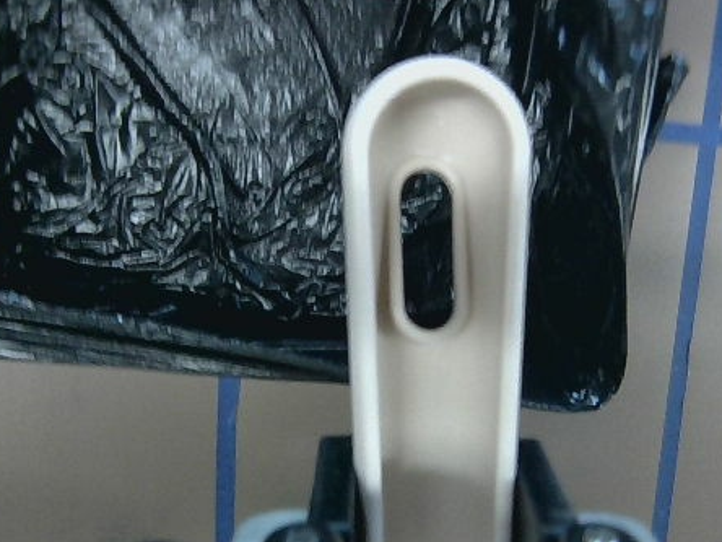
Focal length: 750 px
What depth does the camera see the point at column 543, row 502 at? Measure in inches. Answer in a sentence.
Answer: The point at column 543, row 502 appears at a camera distance of 4.9 inches.
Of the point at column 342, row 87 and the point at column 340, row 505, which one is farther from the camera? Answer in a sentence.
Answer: Depth comparison of the point at column 340, row 505 and the point at column 342, row 87: the farther is the point at column 342, row 87.
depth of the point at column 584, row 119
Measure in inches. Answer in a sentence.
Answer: The depth of the point at column 584, row 119 is 12.4 inches.
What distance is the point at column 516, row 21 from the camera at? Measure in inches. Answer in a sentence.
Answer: The camera is separated from the point at column 516, row 21 by 12.9 inches.
